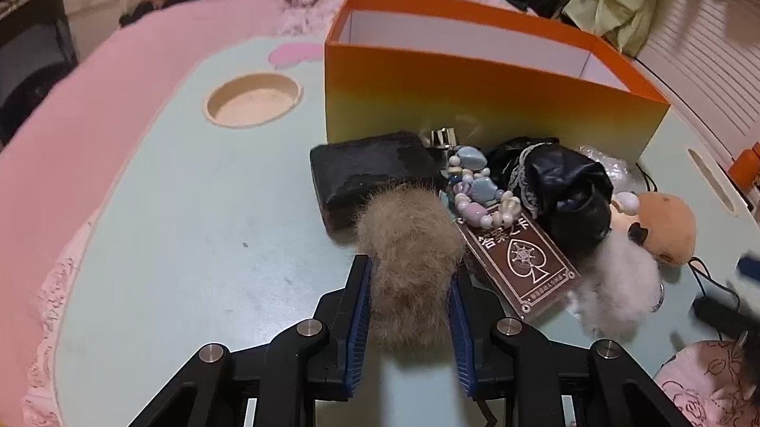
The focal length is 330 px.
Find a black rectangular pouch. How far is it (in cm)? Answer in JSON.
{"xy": [371, 170], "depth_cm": 15.0}
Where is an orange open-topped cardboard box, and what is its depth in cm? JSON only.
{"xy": [462, 85], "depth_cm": 16.5}
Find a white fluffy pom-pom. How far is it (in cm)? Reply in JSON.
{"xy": [617, 287], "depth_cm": 12.2}
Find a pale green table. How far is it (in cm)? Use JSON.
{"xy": [195, 218], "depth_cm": 14.8}
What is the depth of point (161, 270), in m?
0.12
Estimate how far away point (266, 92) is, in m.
0.25
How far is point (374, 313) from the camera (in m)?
0.11
